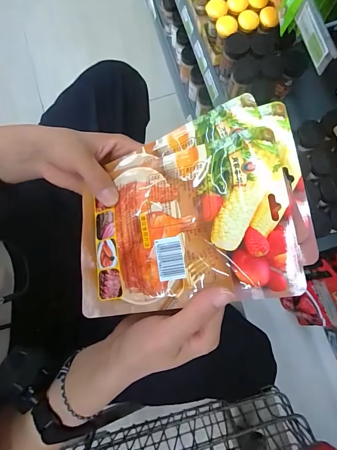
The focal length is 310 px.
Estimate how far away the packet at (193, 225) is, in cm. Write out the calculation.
Endpoints: (81, 236), (297, 236)
Actual span ≈ 17.4 cm
Span in the image = 297 − 81 = 216 px
Depth = focal length × actual span / span in the image = 310 × 17.4 / 216 = 25.0 cm
